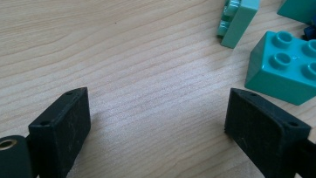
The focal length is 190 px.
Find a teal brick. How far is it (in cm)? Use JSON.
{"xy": [289, 67], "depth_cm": 10.0}
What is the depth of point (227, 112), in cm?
9.1
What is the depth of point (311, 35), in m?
0.13
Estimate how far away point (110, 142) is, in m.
0.10
